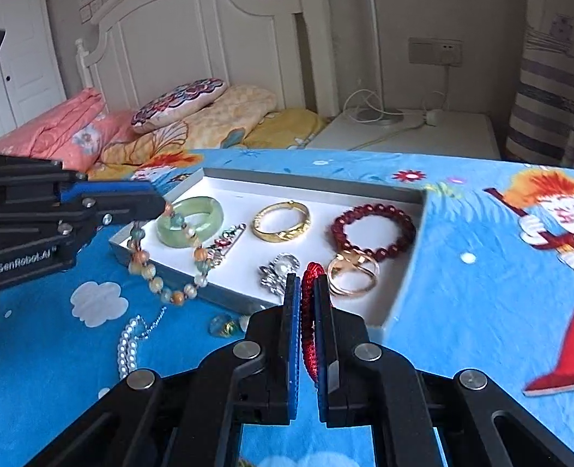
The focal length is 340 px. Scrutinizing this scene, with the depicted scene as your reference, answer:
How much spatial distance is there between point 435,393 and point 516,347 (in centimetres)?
17.6

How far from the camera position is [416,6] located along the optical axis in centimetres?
81.8

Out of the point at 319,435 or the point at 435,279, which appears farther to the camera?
the point at 435,279

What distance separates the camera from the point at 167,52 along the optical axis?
4.184ft

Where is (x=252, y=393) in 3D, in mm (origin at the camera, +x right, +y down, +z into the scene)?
(-8, 37, 71)

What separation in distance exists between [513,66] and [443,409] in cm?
113.4

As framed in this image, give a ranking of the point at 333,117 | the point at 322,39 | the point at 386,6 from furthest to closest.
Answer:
the point at 333,117 → the point at 322,39 → the point at 386,6

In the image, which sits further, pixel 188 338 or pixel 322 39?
pixel 322 39

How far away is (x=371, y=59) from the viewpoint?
991mm

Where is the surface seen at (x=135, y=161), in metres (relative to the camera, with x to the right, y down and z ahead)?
(-0.523, -0.237, 1.052)

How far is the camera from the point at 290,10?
0.965 m

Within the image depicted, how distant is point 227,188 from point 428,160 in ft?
0.887

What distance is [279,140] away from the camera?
981 millimetres

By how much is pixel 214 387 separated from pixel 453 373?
183mm

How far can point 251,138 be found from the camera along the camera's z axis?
1.038 metres

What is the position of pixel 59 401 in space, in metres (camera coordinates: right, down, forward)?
(-0.192, 0.145, 0.208)

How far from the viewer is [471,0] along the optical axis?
0.724m

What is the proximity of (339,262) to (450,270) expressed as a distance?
96 millimetres

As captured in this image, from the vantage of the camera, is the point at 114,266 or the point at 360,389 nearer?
the point at 360,389

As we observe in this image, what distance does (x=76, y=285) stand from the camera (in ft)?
1.072

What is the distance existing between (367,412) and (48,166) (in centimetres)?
20.4

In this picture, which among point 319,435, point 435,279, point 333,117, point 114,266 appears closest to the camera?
point 319,435

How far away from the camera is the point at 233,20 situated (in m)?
1.071
